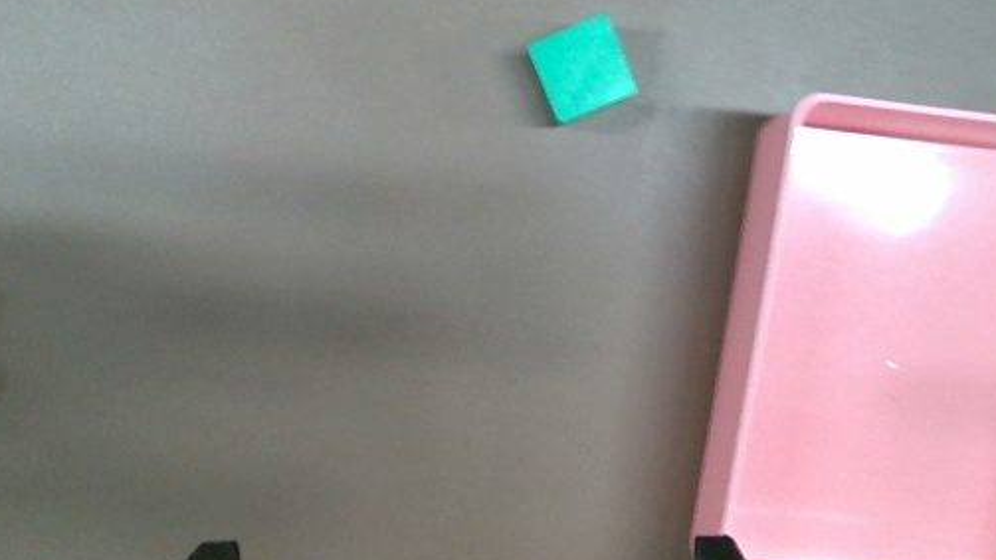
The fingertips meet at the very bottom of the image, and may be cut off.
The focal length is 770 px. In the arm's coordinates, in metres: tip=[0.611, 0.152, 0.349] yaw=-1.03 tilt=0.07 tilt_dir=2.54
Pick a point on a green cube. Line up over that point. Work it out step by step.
Green cube: pixel (579, 60)
Where the gripper would land: (532, 284)
Gap right in the picture ≈ 0.030 m
Gap up in the picture ≈ 0.137 m
Picture right, in the arm's axes = (cos(yaw), sin(yaw)) = (cos(-1.03), sin(-1.03)) = (0.515, -0.857)
Picture up, in the arm's axes = (-sin(yaw), cos(yaw)) = (0.857, 0.515)
Move = gap right · picture right + gap up · picture up = 0.030 · (0.515, -0.857) + 0.137 · (0.857, 0.515) = (0.133, 0.045) m
New position = tip + move = (0.611, 0.152) + (0.133, 0.045) = (0.744, 0.197) m
Length of the move = √(0.133² + 0.045²) = 0.140 m
Lined up already (within 0.02 m)? 0.140 ≥ 0.02, so no
